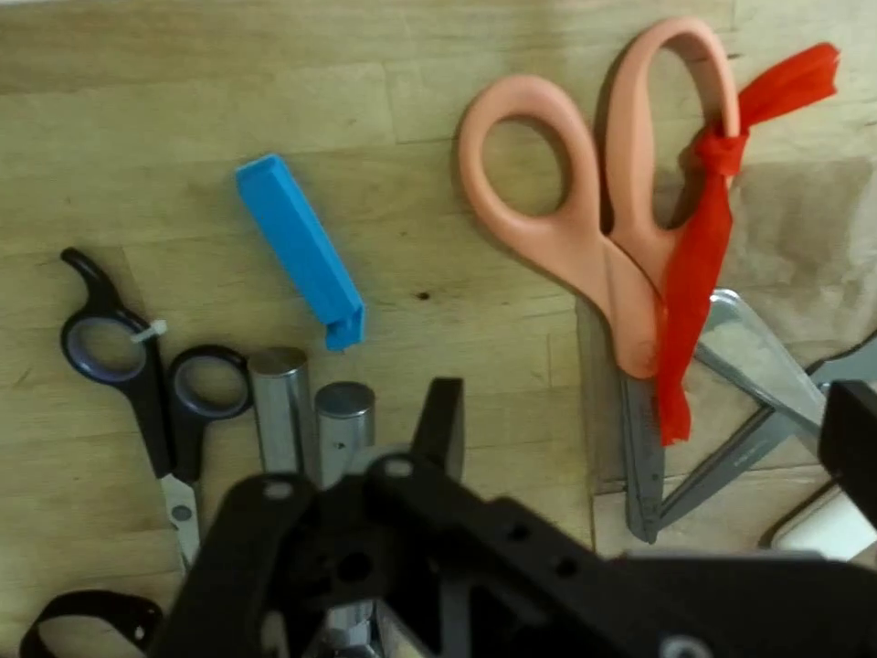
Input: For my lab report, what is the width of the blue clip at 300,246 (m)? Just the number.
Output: 0.017
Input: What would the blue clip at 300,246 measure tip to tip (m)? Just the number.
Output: 0.063
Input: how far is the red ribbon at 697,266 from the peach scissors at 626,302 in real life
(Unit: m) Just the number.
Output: 0.026
